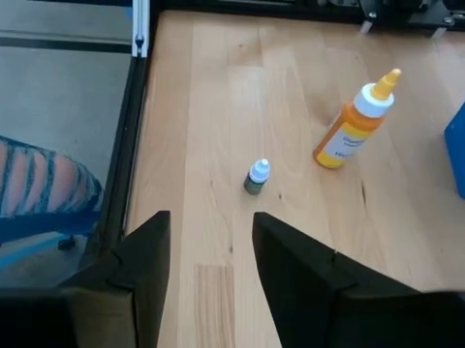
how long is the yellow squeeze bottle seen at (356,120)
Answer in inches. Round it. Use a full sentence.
The longest measurement of the yellow squeeze bottle seen at (356,120) is around 5 in.
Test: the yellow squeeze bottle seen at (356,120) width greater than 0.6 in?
yep
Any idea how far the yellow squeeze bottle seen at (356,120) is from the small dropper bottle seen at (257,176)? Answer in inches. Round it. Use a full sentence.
The yellow squeeze bottle seen at (356,120) and the small dropper bottle seen at (257,176) are 4 in apart.
